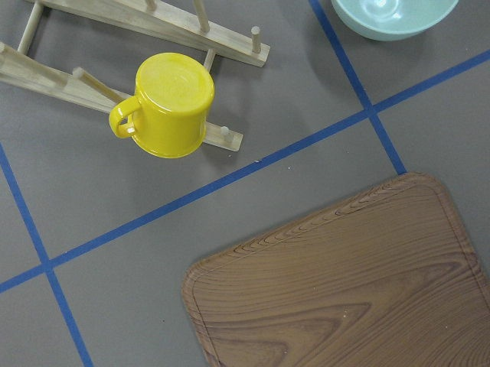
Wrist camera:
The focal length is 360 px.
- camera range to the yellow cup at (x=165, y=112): 28.7 cm
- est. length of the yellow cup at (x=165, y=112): 9.4 cm
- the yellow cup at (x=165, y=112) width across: 6.7 cm
